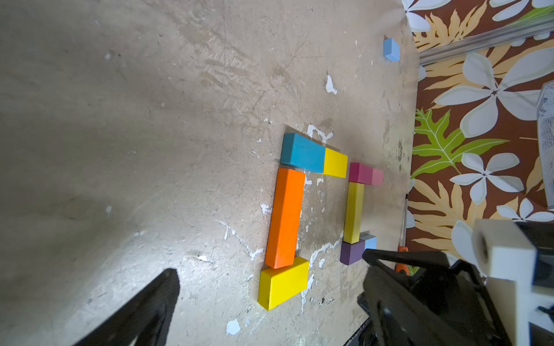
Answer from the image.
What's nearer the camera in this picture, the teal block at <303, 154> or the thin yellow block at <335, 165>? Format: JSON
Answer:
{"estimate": "teal block"}
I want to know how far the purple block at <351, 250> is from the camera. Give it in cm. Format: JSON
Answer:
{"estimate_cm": 29.9}
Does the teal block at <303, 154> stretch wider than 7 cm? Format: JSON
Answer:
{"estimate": false}
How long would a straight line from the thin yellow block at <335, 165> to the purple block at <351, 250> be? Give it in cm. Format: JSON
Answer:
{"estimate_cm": 13.7}
